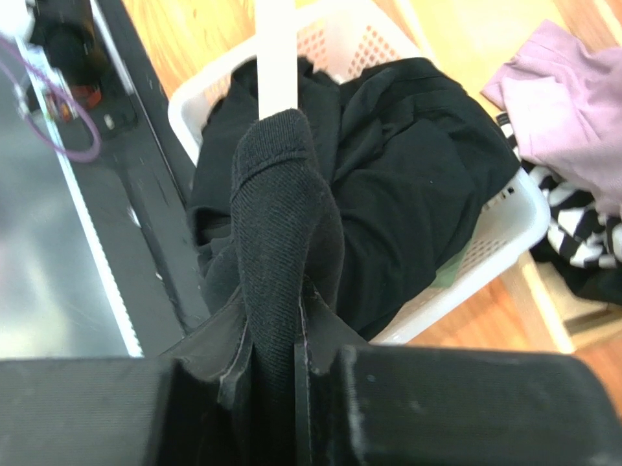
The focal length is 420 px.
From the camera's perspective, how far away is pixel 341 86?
463 millimetres

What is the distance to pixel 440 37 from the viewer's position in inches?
22.73

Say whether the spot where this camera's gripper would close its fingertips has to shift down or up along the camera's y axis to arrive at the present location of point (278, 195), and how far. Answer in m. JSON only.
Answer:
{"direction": "up", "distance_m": 0.025}

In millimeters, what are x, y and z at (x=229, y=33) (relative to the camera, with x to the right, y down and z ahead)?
(-117, -282, 581)

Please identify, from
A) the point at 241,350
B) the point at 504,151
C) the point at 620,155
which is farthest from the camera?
the point at 504,151

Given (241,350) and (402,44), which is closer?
(241,350)

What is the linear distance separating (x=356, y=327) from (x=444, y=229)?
0.119 m

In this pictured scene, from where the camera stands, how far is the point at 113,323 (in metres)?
0.487

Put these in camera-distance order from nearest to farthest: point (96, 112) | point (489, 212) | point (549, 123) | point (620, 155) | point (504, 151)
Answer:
1. point (620, 155)
2. point (504, 151)
3. point (489, 212)
4. point (549, 123)
5. point (96, 112)

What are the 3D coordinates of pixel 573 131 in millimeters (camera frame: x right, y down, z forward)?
(291, -114, 487)

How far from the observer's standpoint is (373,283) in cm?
34.9

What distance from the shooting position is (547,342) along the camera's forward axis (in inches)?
18.01

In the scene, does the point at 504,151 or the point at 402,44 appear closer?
the point at 504,151

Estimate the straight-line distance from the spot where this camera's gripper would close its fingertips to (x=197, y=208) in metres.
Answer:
0.244

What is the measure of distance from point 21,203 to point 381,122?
1.533 ft

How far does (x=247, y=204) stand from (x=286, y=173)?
11 millimetres

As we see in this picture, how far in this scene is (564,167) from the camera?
1.320 ft

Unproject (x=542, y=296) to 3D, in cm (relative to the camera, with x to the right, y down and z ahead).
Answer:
(24.2, 6.6, 45.8)

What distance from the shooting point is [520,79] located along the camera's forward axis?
0.555 meters

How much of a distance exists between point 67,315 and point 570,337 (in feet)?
1.853

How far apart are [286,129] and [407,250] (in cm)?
29.8

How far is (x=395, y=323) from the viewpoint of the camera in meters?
0.400

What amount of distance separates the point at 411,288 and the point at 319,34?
1.047 ft

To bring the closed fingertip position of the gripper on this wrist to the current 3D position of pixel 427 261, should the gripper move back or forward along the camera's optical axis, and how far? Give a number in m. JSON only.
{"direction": "forward", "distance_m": 0.224}

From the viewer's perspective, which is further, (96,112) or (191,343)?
(96,112)

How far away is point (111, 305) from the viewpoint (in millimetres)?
491

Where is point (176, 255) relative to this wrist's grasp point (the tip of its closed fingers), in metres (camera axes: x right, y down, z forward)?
(-0.154, 0.012, 0.360)
